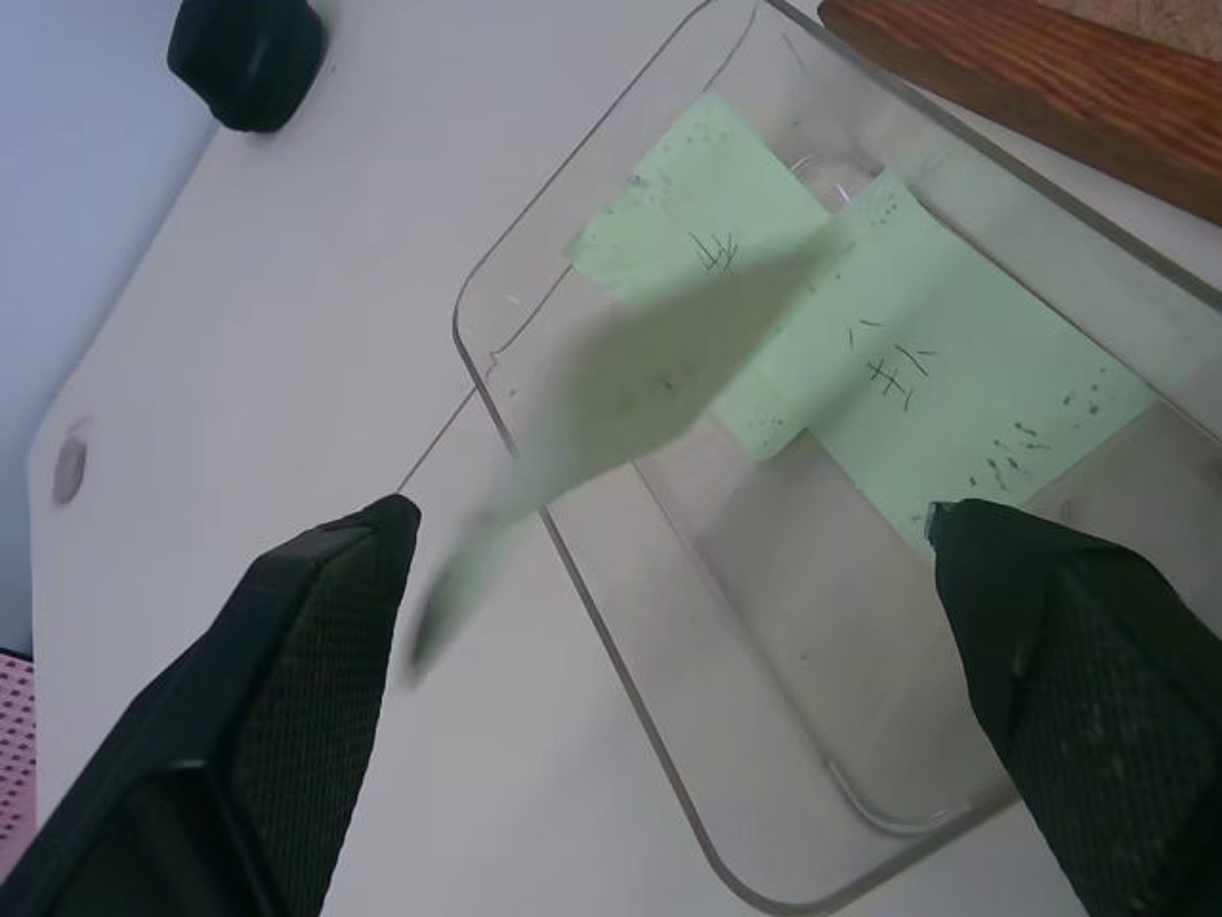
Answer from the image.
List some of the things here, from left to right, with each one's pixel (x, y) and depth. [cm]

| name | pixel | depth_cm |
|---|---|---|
| black plastic cap | [252, 62] | 39.0 |
| green sticky note | [709, 197] | 19.2 |
| green sticky note | [925, 369] | 15.1 |
| brown wooden object | [1144, 113] | 13.7 |

